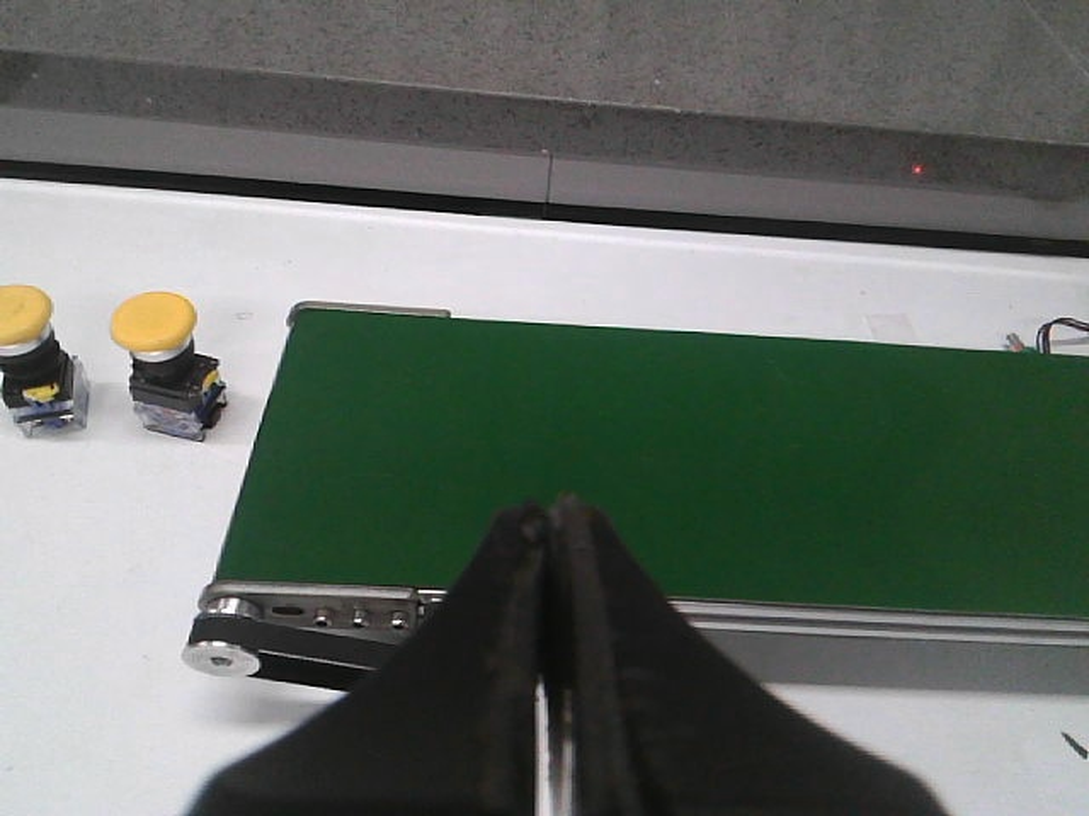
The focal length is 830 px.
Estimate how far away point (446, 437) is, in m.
0.369
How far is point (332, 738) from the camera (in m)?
0.062
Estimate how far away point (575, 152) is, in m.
0.547
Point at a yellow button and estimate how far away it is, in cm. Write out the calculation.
Location: (153, 322)
Edges: (111, 323), (194, 323)
Apparent size = 194 - 111 = 83 px
Physical size ~ 3.7 cm
Depth = focal length * physical size / apparent size = 830 * 3.7 / 83 = 37.0 cm
